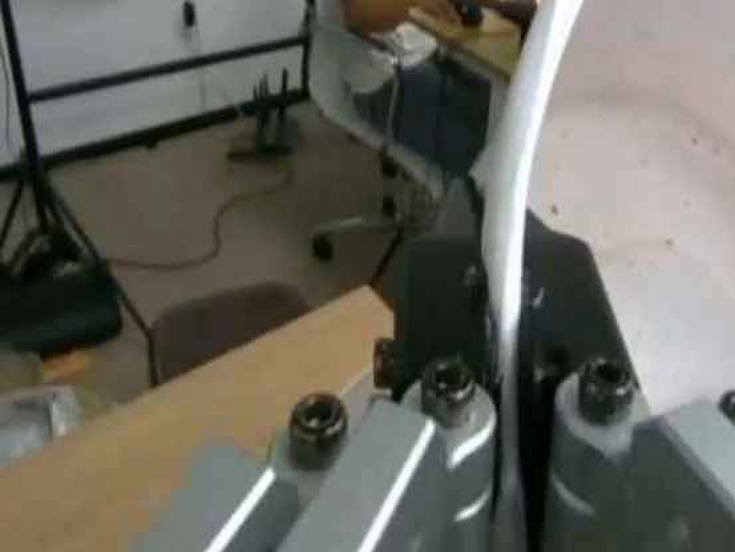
more distant of point (334, 206) / point (444, 145) ... Point (334, 206).
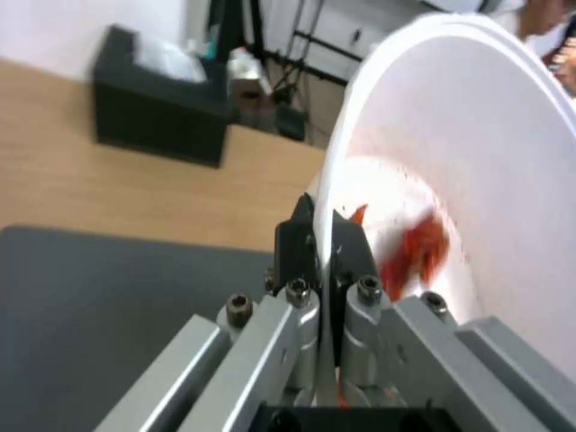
more distant of point (262, 162) / point (22, 182) ... Point (262, 162).
